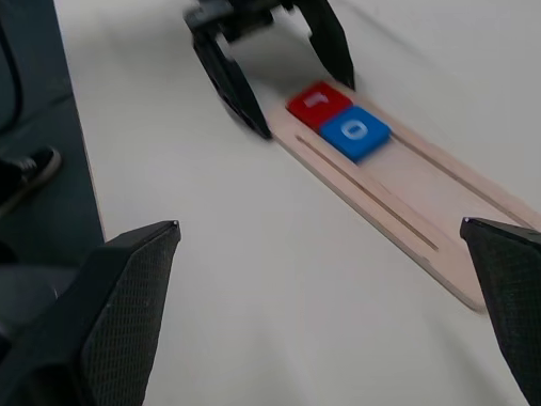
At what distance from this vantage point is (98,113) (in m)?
0.300

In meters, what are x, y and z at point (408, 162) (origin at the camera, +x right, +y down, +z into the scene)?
(0.075, -0.022, 0.228)

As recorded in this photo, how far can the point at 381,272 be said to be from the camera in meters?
0.197

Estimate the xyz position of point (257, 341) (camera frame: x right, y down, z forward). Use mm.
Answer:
(-5, 60, 185)

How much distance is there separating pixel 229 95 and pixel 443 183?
13.3 cm

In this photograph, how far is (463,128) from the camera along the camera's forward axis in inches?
9.38

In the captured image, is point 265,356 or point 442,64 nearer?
point 265,356

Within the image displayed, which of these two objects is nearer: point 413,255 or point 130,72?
point 413,255

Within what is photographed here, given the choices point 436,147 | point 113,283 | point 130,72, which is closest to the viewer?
point 113,283

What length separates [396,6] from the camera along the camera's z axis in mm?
324

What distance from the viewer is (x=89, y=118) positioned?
0.298 m

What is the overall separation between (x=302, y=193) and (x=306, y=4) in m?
0.124

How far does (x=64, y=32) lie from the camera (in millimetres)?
371

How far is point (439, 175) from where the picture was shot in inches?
8.69

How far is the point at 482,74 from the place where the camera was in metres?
0.267

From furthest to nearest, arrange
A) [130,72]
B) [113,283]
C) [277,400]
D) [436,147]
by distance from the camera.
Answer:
[130,72] → [436,147] → [277,400] → [113,283]

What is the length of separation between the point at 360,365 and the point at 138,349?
12.0 cm

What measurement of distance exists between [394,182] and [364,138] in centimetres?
3.2

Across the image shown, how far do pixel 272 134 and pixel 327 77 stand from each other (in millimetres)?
61

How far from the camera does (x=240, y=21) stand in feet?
0.845

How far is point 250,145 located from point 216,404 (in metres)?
0.147

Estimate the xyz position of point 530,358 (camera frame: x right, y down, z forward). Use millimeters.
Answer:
(47, 28, 76)
